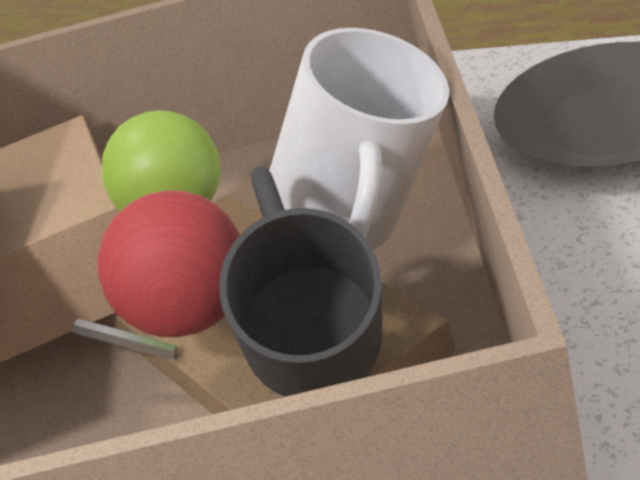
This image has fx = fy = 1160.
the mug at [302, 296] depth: 58 cm
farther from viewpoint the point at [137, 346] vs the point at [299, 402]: the point at [137, 346]
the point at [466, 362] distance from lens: 43 cm
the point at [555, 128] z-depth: 74 cm
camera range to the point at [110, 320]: 68 cm
